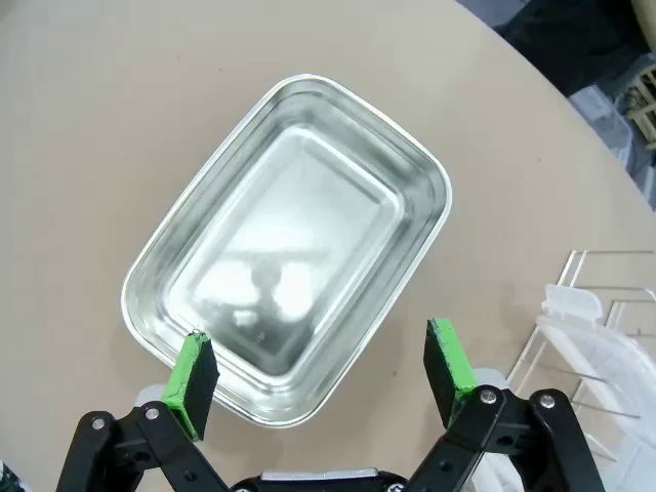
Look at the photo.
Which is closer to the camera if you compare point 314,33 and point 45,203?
point 45,203

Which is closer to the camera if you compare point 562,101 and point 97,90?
point 97,90

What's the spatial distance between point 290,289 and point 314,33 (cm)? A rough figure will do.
22 cm

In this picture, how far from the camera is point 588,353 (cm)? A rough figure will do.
20 cm

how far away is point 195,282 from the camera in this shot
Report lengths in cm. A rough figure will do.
24 cm

